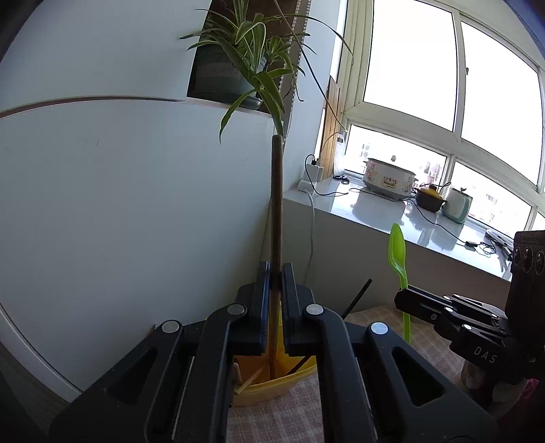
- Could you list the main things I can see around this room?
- There is a potted plant, a large window, a white pot and a kettle on a ledge, a yellow container with long-handled items in it, a green spoon-like utensil and black mechanical grippers.
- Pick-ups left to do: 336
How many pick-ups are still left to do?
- There are 336 pick-ups left to do.
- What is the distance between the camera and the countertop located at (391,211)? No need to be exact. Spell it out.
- Sixty-five centimetres
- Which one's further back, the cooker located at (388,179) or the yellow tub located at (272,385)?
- The cooker
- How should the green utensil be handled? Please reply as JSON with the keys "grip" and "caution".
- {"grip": "hold it gently by the narrow handle", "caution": "avoid squeezing hard or bending it"}
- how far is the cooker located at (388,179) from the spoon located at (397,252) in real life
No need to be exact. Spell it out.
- Eighty centimetres
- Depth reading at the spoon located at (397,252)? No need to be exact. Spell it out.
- Fifteen centimetres
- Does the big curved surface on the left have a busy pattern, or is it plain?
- It is plain and pale, with just a thin dark line running across its upper part.
